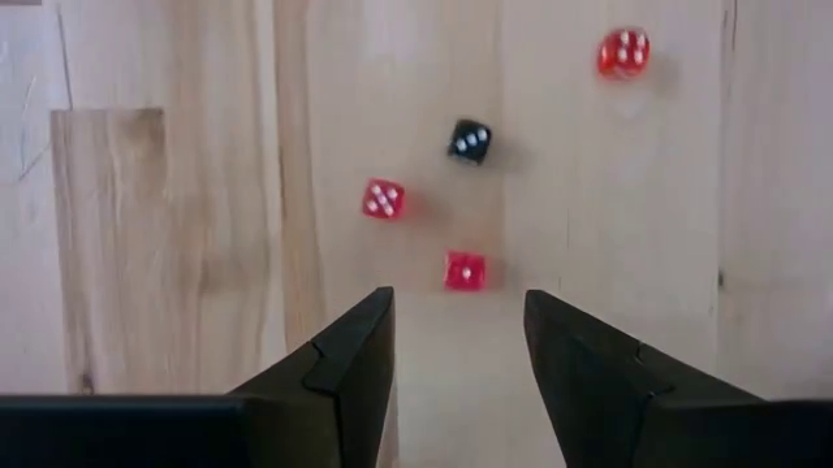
left-right and up-down from the gripper's centerline to the black die at x=470, y=141: 0.9 cm to the right, 3.6 cm up
the orange-red die at x=624, y=53 left/right of gripper: Right
the black die at x=470, y=141 forward distance from tips along the gripper's pointing direction: 6.5 cm
fingertips → the red die at x=465, y=271: 6.0 cm
hand-cam up/down offset from the gripper's centerline to the orange-red die at x=624, y=53: 6.7 cm up
